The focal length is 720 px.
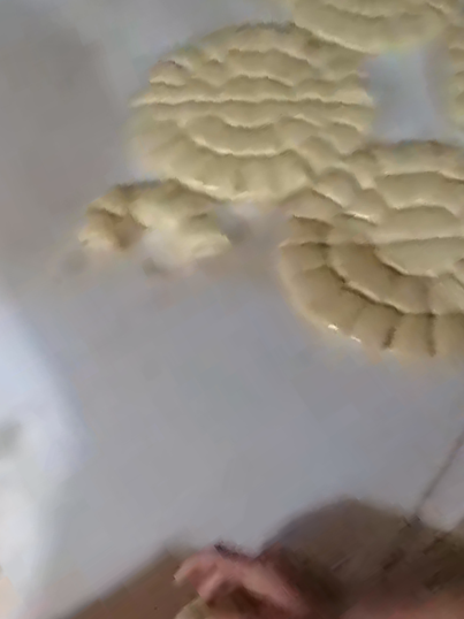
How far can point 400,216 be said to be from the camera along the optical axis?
80.3cm

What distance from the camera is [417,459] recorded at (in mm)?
714

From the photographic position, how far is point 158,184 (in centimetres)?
85.3

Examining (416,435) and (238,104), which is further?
(238,104)

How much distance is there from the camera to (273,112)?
2.917 ft

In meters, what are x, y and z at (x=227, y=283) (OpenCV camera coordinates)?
(-0.005, -0.029, 0.826)

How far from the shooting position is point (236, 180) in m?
0.867

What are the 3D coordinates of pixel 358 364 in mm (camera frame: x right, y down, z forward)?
(128, 56, 727)

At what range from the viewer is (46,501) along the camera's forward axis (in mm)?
673

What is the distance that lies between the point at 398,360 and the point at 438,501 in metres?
0.143

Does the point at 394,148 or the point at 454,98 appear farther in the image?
the point at 454,98

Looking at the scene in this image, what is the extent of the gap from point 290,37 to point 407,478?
0.602m

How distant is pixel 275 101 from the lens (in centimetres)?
88.8

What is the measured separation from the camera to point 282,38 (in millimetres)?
996

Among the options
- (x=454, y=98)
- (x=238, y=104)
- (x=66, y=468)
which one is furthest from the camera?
(x=454, y=98)

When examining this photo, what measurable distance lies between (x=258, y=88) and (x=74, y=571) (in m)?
0.596

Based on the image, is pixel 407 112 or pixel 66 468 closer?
pixel 66 468

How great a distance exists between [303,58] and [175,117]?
0.197 metres

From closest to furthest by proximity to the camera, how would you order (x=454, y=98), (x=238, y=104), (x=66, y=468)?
1. (x=66, y=468)
2. (x=238, y=104)
3. (x=454, y=98)

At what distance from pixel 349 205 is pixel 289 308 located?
14.4 cm

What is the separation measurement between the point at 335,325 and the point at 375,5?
0.546 meters

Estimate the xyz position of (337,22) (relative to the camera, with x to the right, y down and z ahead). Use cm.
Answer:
(15.2, -41.0, 106.4)

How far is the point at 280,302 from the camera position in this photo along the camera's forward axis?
2.588ft
